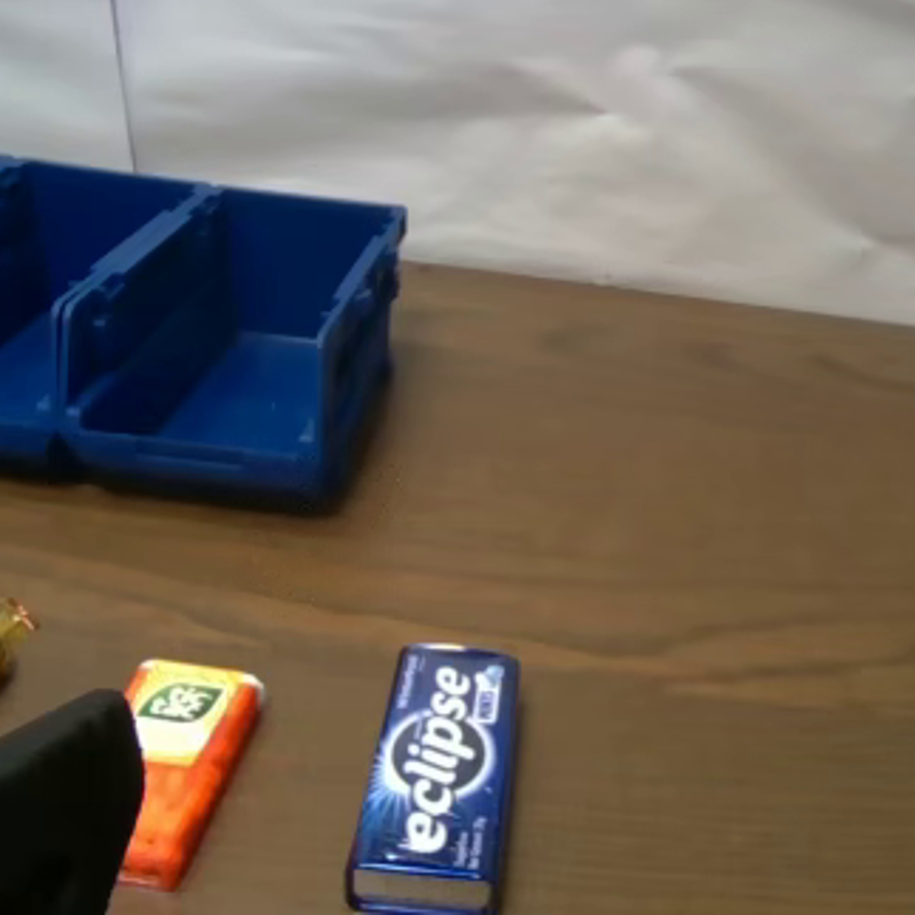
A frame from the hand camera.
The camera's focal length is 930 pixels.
In the wrist camera view, aligning the jaws with the blue wrapper at pixel (423, 871) takes a move of 4.2 centimeters left and 13.5 centimeters down.
Distance from the fingertips to the orange box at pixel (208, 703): 20.8 centimeters.
Counting only the direction the gripper points, the blue wrapper at pixel (423, 871) is ahead of the jaw tips by 7.4 centimeters.
